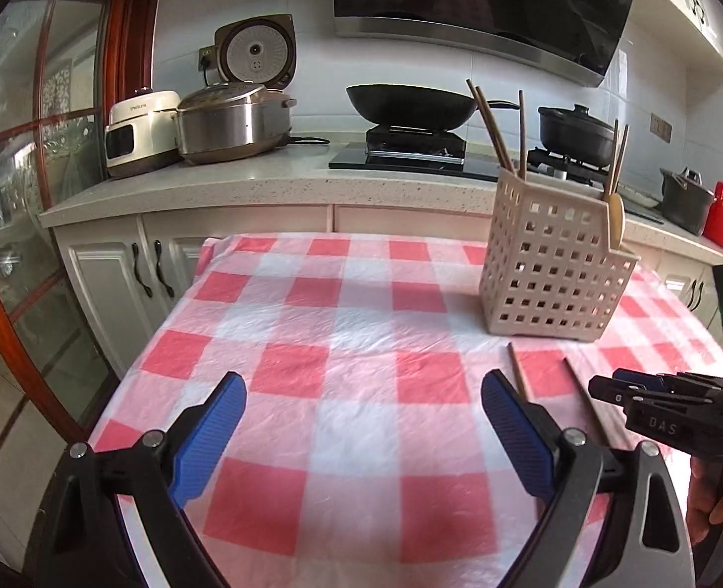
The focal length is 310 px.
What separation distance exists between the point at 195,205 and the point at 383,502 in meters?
0.48

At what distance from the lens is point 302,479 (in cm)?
16.0

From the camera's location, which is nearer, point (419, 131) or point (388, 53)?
point (419, 131)

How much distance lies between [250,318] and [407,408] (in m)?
0.18

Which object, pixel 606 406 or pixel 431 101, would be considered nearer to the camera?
pixel 606 406

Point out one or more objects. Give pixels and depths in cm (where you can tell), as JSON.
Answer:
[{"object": "beige perforated utensil basket", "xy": [554, 267], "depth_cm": 23.1}, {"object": "kitchen counter", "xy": [266, 178], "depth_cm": 41.8}, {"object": "black wok", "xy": [410, 104], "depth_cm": 51.9}, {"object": "wood-framed glass door", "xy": [24, 223]}, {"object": "pale spoon", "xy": [616, 218], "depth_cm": 22.6}, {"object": "red bottle", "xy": [720, 213]}]

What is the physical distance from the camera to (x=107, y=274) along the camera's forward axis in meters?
0.54

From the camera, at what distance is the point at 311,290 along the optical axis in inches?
13.32

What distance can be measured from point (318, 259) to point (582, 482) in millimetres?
379

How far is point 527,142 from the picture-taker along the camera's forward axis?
0.87m

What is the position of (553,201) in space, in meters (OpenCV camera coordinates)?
(0.150, -0.073, 0.198)

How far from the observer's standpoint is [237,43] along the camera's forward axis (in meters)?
0.63

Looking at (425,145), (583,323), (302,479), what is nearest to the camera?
(302,479)

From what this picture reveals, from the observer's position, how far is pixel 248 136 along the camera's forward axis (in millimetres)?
594

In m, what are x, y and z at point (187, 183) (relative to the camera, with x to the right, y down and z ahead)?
(-0.299, -0.188, 0.438)

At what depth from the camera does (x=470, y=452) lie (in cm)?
17.5

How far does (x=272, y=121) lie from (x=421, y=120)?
362 mm

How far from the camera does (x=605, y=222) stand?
19.3 cm
